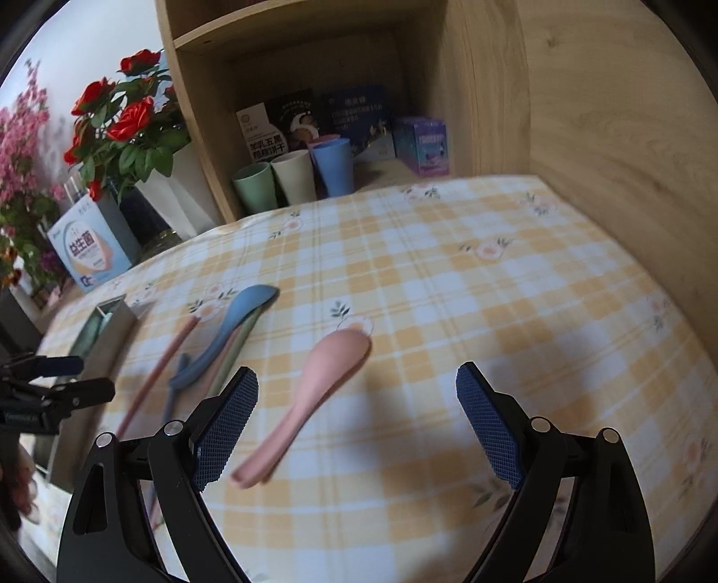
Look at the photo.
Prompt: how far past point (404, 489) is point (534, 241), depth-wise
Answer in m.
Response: 0.140

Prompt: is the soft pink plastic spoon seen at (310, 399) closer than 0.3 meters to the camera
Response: yep

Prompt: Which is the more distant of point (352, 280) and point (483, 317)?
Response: point (352, 280)

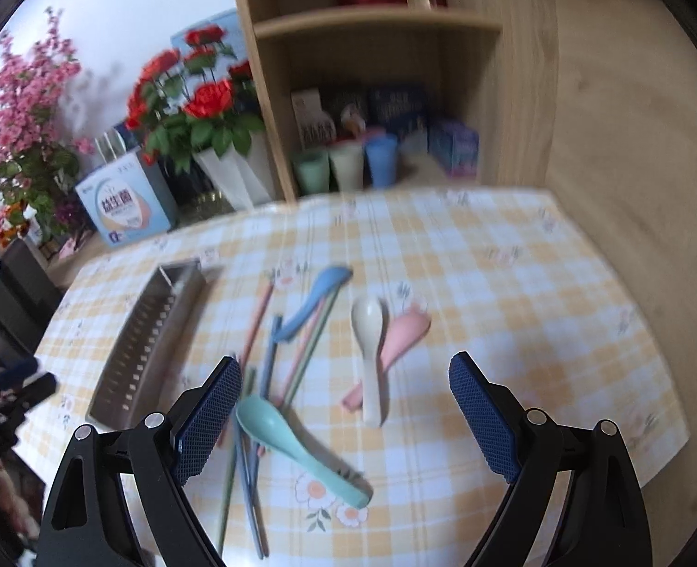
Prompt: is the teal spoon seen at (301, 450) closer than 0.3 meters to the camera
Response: yep

